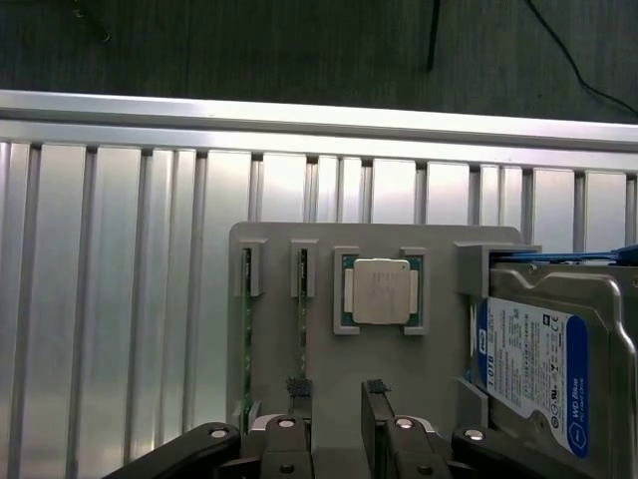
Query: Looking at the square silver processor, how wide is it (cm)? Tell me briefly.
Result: The square silver processor measures 3.8 cm across.
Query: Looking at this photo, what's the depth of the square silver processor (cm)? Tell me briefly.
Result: The depth of the square silver processor is 26.2 cm.
